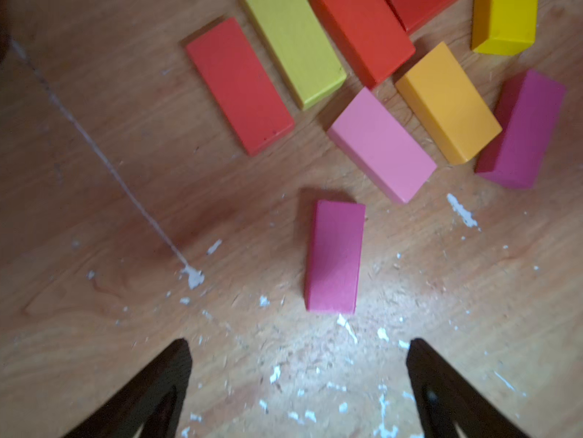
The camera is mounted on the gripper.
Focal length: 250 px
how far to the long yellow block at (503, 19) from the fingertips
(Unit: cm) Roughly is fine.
Roughly 19 centimeters

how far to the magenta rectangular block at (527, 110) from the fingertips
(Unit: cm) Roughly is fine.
Roughly 17 centimeters

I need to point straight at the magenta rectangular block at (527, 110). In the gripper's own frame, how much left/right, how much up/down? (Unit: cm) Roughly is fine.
Right: 13 centimeters / up: 7 centimeters

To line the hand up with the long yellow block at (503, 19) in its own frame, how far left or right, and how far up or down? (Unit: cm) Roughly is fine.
Right: 11 centimeters / up: 12 centimeters

